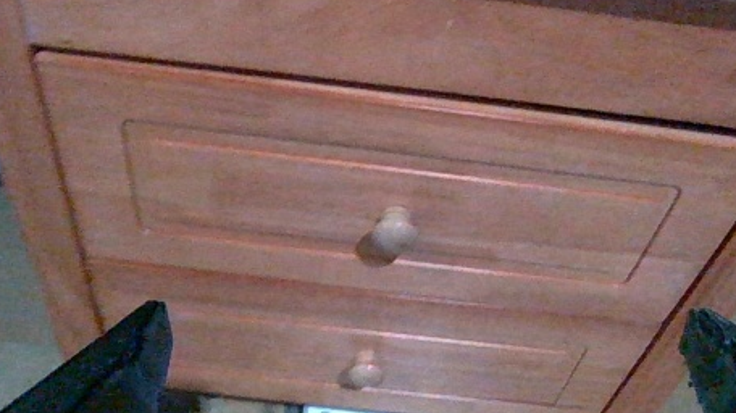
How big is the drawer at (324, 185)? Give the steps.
Actual size ≈ 36.4 cm
Endpoints: (60, 153), (723, 234)
Size in pixels = √((723 - 60)² + (234 - 153)²) = 668 px
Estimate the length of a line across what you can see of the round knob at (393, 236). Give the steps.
Actual size ≈ 2.2 cm
Endpoints: (376, 225), (409, 248)
Size in pixels = √((409 - 376)² + (248 - 225)²) = 40 px
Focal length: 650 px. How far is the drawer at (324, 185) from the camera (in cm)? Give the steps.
Distance = focal length × actual size / size in pixels = 650 × 36.4 / 668 = 35.4 cm
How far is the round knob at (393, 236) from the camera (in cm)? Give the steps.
Distance = focal length × actual size / size in pixels = 650 × 2.2 / 40 = 35.8 cm
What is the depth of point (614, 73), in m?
0.292
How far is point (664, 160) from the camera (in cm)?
32.2
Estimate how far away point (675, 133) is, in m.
0.316
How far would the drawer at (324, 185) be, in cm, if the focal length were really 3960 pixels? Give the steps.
Distance = focal length × actual size / size in pixels = 3960 × 36.4 / 668 = 215.8 cm
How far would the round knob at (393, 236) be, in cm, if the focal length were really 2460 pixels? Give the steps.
Distance = focal length × actual size / size in pixels = 2460 × 2.2 / 40 = 135.3 cm
